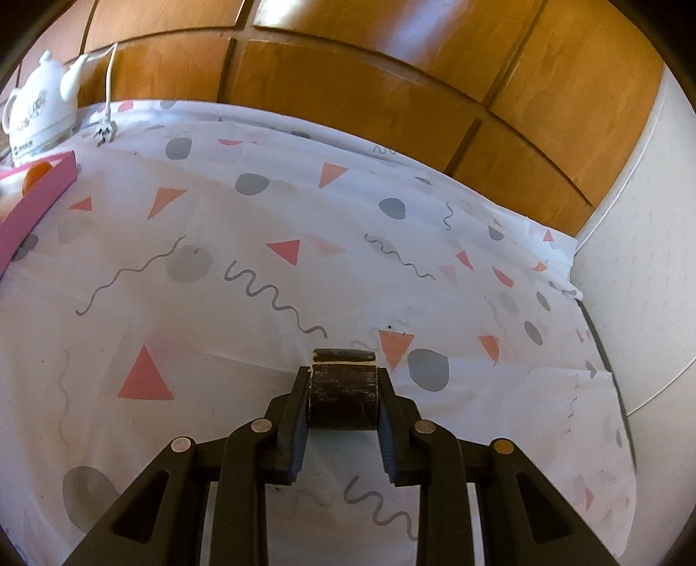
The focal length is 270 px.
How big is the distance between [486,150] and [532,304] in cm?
26.3

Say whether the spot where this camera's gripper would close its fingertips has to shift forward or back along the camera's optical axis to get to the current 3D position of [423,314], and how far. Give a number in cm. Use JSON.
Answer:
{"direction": "forward", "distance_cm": 5.1}

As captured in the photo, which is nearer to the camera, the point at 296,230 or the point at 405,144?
the point at 296,230

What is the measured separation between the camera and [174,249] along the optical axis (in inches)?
5.54

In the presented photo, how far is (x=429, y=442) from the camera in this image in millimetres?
70

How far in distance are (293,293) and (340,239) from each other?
0.070 metres

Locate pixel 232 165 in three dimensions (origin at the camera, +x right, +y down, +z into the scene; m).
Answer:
(-0.103, -0.129, 0.214)

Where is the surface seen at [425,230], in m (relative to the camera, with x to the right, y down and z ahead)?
(0.086, -0.074, 0.259)

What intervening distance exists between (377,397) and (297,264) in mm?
103

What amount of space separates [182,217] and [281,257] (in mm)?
82

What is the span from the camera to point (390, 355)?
14.8 cm

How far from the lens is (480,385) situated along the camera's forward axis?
15.5 centimetres

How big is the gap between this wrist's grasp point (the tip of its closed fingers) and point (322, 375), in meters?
0.031

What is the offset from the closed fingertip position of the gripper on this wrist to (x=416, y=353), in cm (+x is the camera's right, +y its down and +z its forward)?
(4.4, -0.6, 2.6)

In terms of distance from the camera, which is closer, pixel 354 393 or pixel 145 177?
pixel 354 393

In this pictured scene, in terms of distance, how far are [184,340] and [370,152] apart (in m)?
0.347

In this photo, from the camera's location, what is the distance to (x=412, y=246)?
232mm

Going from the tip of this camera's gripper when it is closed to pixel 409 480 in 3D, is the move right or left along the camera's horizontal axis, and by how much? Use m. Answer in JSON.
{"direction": "right", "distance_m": 0.019}

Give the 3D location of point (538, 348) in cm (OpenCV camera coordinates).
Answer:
(19.5, 4.5, 21.1)

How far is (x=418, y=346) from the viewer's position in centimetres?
16.0

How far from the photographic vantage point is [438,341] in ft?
0.553

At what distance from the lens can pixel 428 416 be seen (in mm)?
129

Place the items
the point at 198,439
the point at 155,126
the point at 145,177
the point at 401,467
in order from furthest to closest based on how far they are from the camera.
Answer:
the point at 155,126 → the point at 145,177 → the point at 198,439 → the point at 401,467

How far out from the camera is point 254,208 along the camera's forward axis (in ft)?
0.628

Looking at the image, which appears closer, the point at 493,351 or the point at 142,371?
the point at 142,371

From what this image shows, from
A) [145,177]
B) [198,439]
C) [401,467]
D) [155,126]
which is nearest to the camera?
[401,467]

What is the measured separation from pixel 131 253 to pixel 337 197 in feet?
0.598
